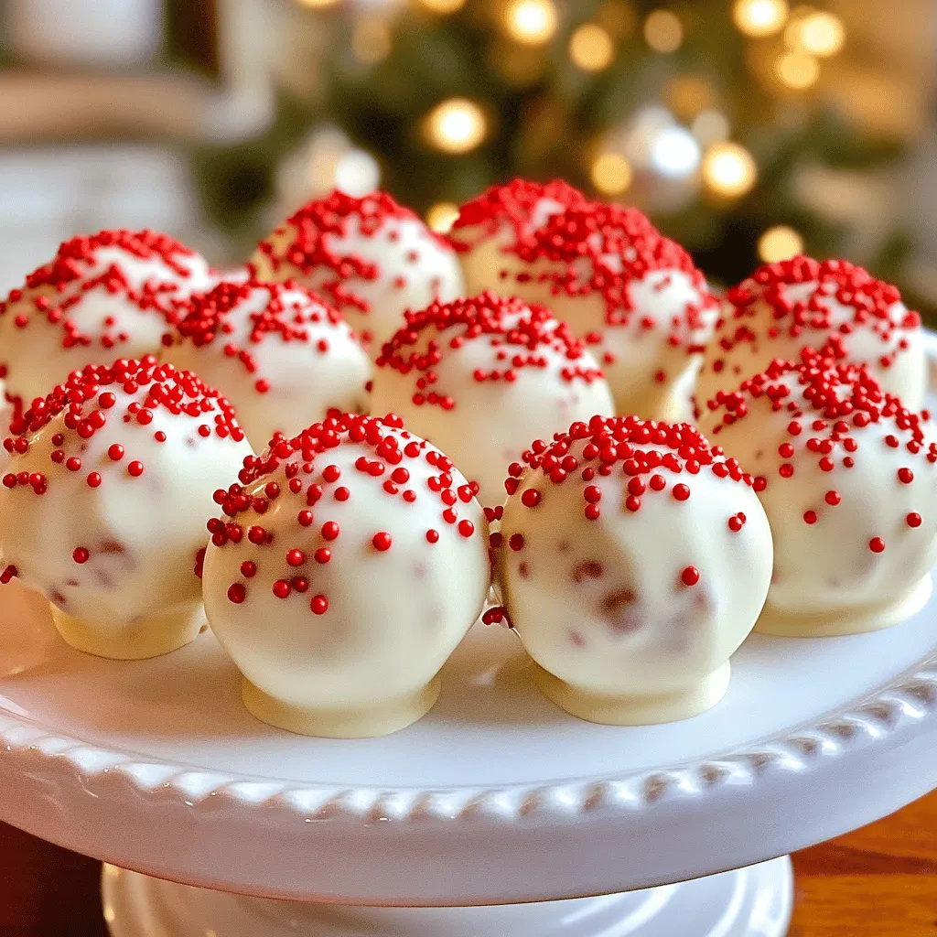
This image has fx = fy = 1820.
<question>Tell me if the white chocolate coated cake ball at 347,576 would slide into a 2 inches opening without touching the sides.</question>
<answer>yep</answer>
